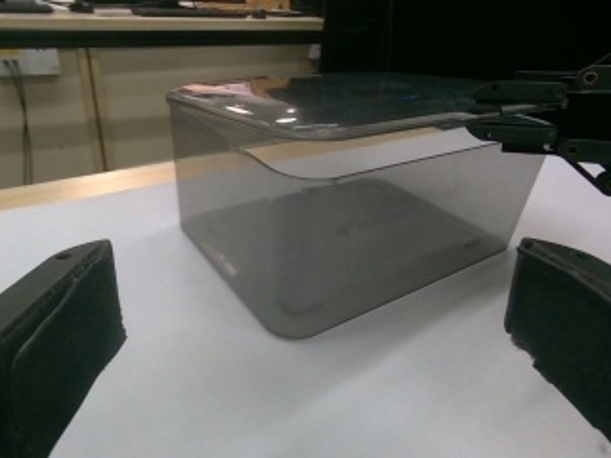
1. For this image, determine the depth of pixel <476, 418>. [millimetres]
about 200 mm
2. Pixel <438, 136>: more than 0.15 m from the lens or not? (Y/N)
Y
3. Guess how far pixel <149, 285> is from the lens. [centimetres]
about 26 cm
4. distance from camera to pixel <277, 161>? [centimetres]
about 19 cm
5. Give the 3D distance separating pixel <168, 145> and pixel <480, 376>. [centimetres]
about 152 cm
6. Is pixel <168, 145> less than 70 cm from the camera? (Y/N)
N
